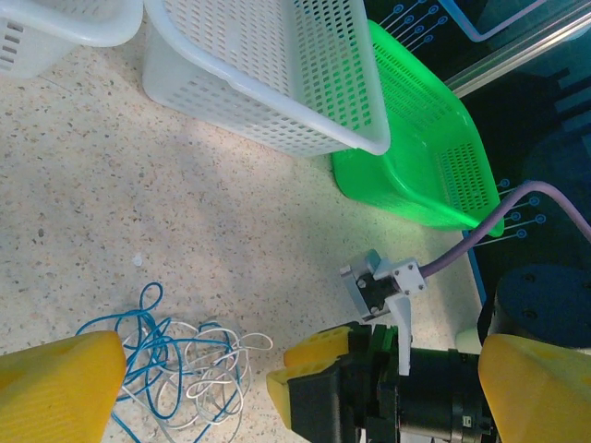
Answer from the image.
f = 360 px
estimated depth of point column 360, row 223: 19.1 inches.
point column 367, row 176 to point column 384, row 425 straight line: 10.7 inches.
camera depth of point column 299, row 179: 16.8 inches.
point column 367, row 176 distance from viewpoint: 16.5 inches.
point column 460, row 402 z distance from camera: 8.5 inches.
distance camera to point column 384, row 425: 8.3 inches.
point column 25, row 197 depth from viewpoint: 9.1 inches.
